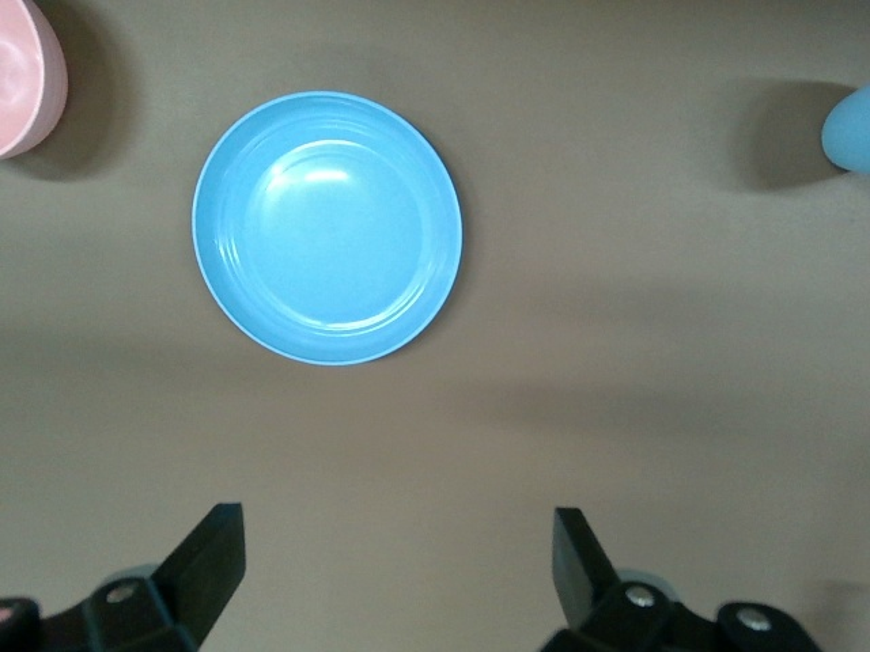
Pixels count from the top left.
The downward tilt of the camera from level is 76 deg.
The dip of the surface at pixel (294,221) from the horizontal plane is 2 deg.
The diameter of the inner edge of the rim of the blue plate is 0.189 m.
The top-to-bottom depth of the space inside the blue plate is 0.017 m.
